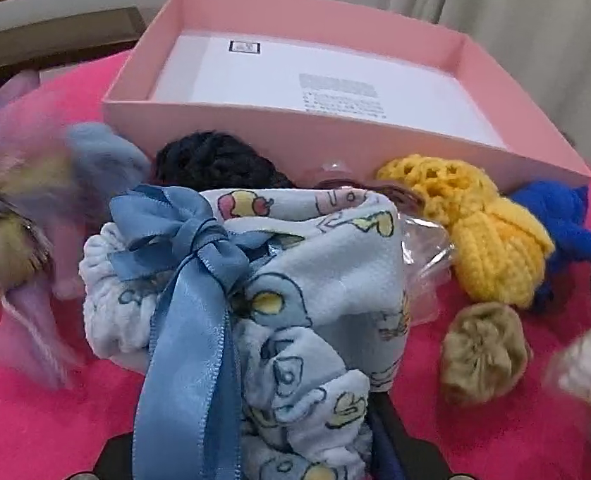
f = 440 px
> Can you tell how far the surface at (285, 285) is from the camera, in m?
0.093 m
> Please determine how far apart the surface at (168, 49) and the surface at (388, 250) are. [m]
0.314 m
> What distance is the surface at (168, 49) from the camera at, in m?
0.340 m
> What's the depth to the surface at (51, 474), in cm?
12.2 cm
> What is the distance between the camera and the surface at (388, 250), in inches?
4.1 in
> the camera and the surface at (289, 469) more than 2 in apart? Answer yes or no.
Yes
